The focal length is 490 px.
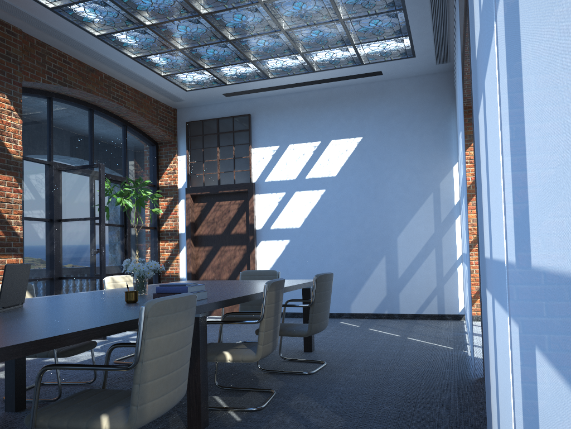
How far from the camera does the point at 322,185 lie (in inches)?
340

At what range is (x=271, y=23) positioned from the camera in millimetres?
6211

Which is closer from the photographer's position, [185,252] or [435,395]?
[435,395]

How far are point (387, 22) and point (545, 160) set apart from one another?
6251mm

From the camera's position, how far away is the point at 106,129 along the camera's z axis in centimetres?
835

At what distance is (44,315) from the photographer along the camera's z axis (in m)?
2.68

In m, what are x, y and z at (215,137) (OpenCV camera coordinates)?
(-1.32, -1.81, 9.29)

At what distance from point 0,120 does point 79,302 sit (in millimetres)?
3555

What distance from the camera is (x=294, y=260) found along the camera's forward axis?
8.75 m

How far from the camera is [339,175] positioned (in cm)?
854

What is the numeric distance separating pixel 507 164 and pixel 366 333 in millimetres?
5942

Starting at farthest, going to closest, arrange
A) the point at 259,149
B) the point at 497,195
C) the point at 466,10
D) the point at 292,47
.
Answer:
the point at 259,149 → the point at 292,47 → the point at 466,10 → the point at 497,195

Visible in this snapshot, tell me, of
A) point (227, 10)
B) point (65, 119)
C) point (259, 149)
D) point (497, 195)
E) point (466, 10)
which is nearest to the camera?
point (497, 195)

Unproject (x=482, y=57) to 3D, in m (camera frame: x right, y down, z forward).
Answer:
(0.70, -0.63, 1.75)

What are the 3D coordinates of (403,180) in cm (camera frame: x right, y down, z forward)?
(196, -90, 819)

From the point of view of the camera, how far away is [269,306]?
355cm

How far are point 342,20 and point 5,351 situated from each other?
568cm

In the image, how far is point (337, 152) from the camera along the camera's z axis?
8563 millimetres

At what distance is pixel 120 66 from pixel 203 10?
2.16m

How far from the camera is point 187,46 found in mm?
6813

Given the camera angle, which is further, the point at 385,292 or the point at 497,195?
the point at 385,292

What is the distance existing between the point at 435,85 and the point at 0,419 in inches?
291
